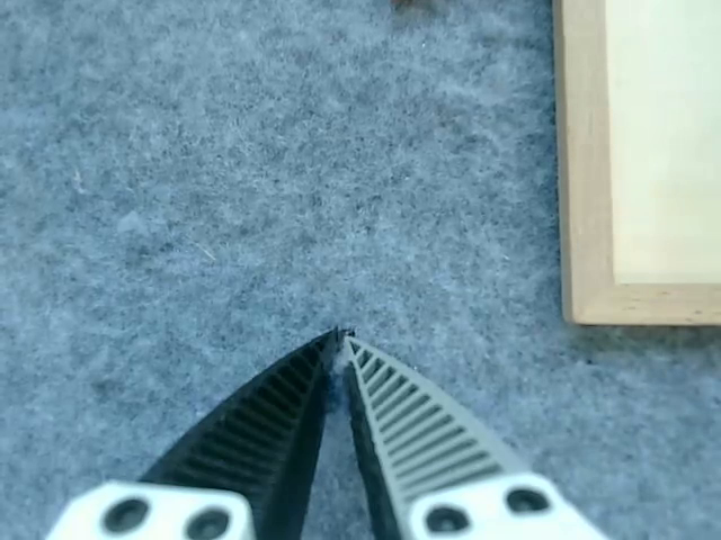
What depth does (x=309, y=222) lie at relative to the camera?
13.3 cm

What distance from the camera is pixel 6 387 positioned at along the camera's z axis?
13.7 cm

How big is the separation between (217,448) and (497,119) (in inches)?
3.96

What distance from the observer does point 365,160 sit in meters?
0.13

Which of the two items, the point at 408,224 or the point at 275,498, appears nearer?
the point at 275,498

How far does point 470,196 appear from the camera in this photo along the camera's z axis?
130 millimetres

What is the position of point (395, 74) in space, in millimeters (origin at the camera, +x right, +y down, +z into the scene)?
(9, -51, 133)

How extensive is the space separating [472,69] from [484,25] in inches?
0.47

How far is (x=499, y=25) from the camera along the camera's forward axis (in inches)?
5.19

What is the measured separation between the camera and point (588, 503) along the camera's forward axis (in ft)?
0.40

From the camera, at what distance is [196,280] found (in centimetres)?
13.5

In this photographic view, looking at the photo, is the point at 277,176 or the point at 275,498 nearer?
the point at 275,498

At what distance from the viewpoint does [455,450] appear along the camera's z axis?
0.284ft

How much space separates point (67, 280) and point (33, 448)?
4.5 centimetres

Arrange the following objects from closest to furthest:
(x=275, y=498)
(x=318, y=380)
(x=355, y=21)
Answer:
(x=275, y=498) → (x=318, y=380) → (x=355, y=21)

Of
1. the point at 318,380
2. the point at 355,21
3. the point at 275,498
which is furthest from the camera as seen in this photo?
the point at 355,21

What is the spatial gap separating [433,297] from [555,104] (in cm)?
5.8

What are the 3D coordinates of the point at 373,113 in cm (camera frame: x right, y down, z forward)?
(0.3, -4.1, 13.3)

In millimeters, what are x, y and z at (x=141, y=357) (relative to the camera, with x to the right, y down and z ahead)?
(-58, 23, 135)

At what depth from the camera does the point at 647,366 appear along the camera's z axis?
124 mm

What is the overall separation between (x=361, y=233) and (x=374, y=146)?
23mm

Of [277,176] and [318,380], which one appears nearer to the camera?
[318,380]

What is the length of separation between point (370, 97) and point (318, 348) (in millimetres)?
66
